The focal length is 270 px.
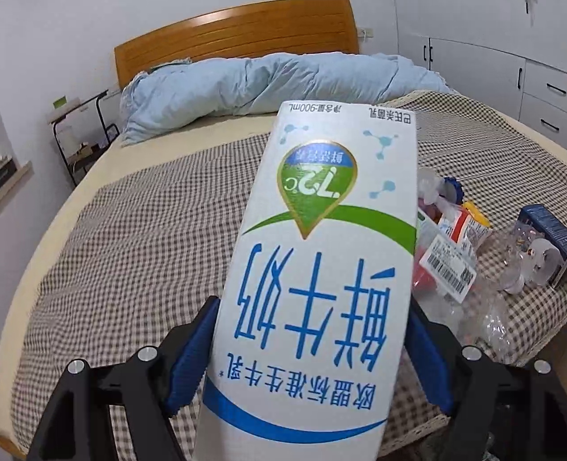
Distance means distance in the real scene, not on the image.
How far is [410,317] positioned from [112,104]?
85.74 inches

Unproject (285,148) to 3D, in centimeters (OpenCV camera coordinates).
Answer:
(0.0, -3.3, 10.8)

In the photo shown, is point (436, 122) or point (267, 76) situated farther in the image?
point (267, 76)

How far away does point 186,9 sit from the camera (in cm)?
134.3

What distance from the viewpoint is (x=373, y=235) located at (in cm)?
8.8

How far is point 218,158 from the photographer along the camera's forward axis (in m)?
0.709

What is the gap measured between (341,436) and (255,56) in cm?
201.8

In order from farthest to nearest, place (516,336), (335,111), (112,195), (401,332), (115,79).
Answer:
(115,79) > (112,195) > (516,336) > (335,111) > (401,332)

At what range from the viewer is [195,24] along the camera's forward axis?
139.9 cm

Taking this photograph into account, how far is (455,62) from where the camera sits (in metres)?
1.274

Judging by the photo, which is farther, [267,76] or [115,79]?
[115,79]

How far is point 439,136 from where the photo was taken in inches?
24.76

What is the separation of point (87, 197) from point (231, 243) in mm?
656

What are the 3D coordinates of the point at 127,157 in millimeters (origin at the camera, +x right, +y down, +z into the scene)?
(-661, -300, 982)

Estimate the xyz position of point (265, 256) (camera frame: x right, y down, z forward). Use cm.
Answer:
(-0.6, 0.9, 9.3)

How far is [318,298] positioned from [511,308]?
0.318 m

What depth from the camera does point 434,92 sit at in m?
0.801

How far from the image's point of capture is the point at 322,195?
0.318 ft

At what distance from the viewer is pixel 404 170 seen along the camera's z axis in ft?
0.314

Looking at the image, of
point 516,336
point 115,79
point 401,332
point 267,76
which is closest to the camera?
point 401,332

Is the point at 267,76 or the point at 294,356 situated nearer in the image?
the point at 294,356

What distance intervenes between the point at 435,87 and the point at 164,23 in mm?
1767

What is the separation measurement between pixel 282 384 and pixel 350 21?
2238mm
